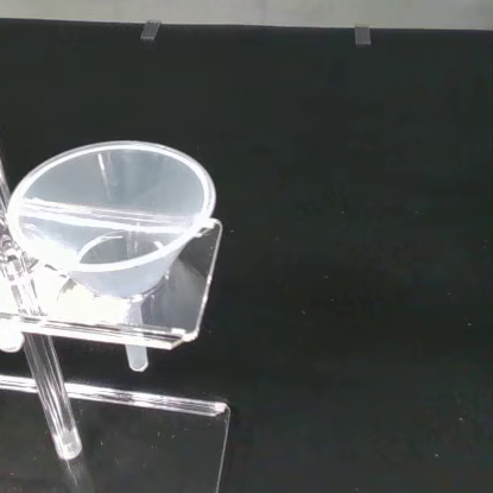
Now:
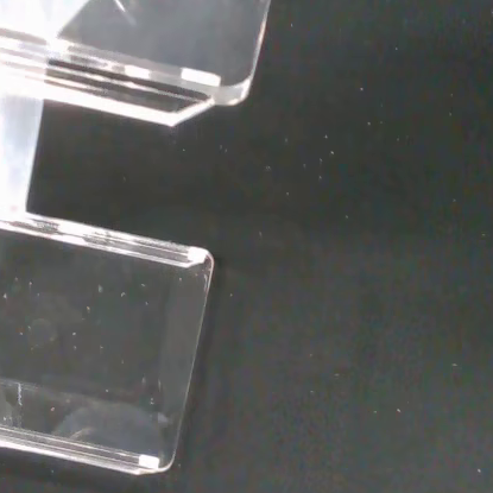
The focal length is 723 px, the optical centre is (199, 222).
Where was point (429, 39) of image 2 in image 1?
[372, 242]
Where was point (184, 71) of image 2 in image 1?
[172, 329]
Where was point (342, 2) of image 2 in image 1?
[311, 223]
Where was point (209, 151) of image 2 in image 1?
[225, 336]
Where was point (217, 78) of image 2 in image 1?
[184, 331]
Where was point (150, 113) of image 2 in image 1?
[162, 345]
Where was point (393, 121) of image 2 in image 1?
[348, 303]
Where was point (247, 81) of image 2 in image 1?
[196, 329]
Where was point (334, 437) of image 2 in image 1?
out of view
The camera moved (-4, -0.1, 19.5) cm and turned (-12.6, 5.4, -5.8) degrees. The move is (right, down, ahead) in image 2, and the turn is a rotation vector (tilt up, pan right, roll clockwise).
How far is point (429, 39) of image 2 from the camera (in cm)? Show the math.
Same point in image 1: (372, 242)
Lens distortion: small
Without the rotation = (372, 242) rotated by (12.6, -5.4, 5.8) degrees = (309, 97)
Parallax in x = 309 − 429 = -120 px
Pixels from centre = 309 − 199 = 110 px
Depth = (focal length × move right − pixels from centre × move ahead) ÷ parallax = (723 × (-4) − 110 × 19.5) ÷ (-120) = (-2892 − 2145) ÷ (-120) = -5037 ÷ (-120) = 42.0 cm
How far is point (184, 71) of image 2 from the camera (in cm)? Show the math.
Same point in image 1: (172, 329)
Lens distortion: small
Without the rotation = (172, 329) rotated by (12.6, -5.4, 5.8) degrees = (101, 163)
Parallax in y = 163 − 71 = 92 px
Pixels from centre = 163 − 222 = -59 px
Depth = (focal length × move down − pixels from centre × move ahead) ÷ parallax = (723 × (-0.1) − (-59) × 19.5) ÷ 92 = (-72.3 − (-1150.5)) ÷ 92 = 1078.2 ÷ 92 = 11.7 cm
